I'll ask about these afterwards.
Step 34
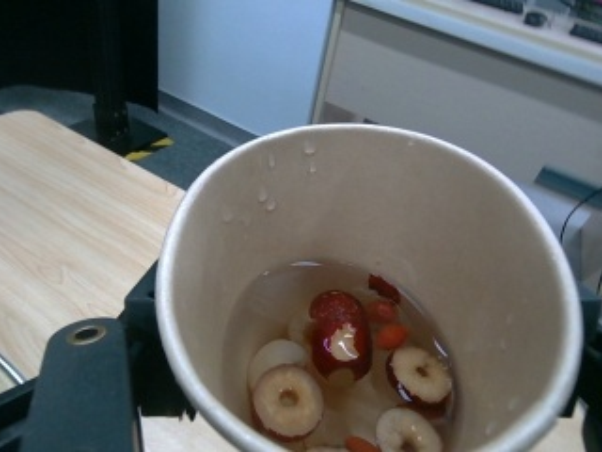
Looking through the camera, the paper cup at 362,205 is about 4.7 inches away.
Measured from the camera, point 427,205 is 4.2 inches away.
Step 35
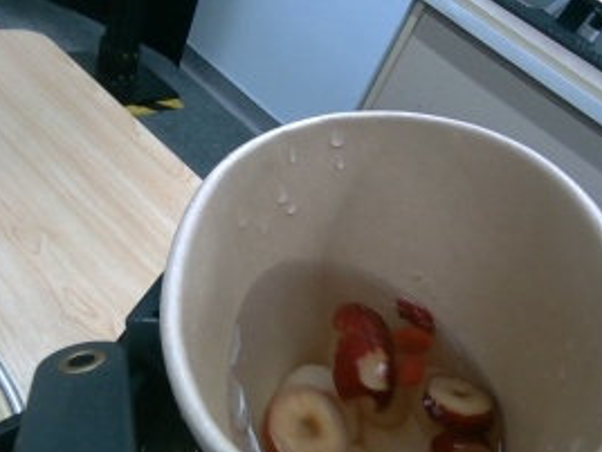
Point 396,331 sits 5.2 inches from the camera.
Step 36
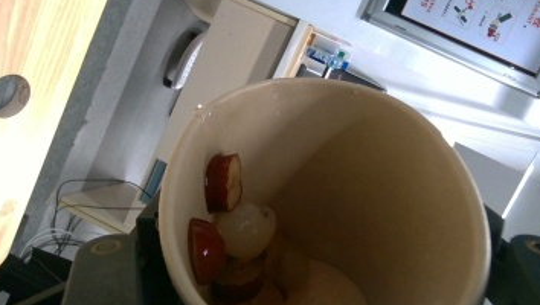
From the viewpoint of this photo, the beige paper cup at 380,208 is 4.4 inches away.
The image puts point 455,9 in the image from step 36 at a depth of 51.4 inches.
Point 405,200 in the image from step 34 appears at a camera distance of 4.4 inches.
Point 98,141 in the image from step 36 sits 62.1 inches from the camera.
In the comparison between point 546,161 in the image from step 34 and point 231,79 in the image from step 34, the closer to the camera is point 546,161 in the image from step 34.
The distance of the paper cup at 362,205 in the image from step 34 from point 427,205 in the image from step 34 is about 0.8 inches.
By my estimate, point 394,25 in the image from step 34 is 49.2 inches from the camera.
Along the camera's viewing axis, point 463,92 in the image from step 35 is 52.2 inches out.
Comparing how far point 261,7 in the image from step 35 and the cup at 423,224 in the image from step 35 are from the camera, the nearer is the cup at 423,224 in the image from step 35.
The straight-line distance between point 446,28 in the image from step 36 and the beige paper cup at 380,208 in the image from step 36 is 57.9 inches.
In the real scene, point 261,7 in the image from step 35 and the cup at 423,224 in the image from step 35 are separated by 65.5 inches, point to point.
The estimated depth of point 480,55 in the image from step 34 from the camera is 45.9 inches.
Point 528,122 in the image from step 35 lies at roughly 48.9 inches from the camera.
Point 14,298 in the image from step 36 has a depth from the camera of 47.0 inches.
